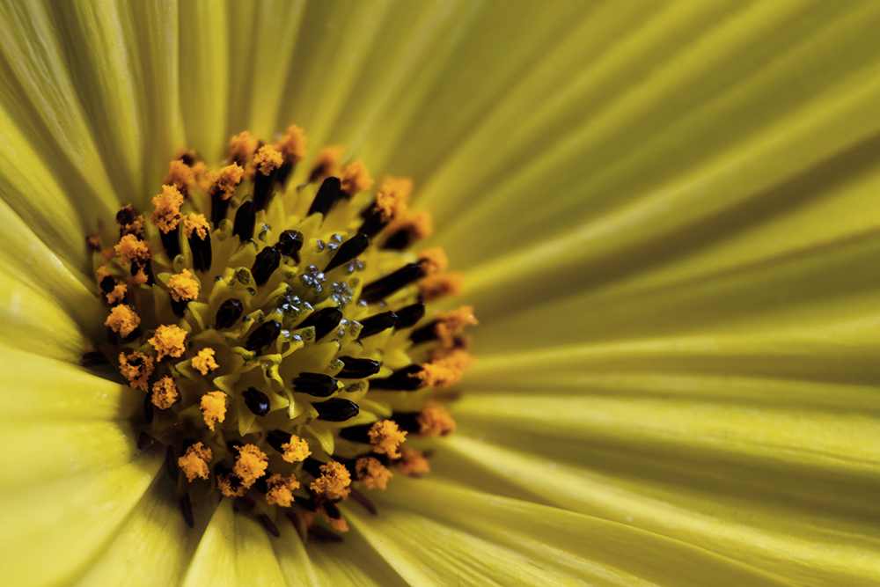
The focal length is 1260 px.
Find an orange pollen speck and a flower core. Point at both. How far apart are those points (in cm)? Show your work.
Orange pollen speck: pixel (446, 369), depth ≈ 4.3 cm
Flower core: pixel (282, 331), depth ≈ 3.9 cm
Gap across the image ≈ 0.5 cm
Depth gap = 4.3 - 3.9 = 0.4 cm
Total distance = √(gap across the image² + depth gap²) = √(0.5² + 0.4²) = 0.6 cm
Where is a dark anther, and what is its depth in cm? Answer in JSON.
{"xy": [391, 282], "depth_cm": 4.3}
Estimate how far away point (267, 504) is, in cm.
3.9
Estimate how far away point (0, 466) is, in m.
0.03
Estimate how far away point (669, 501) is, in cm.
4.3
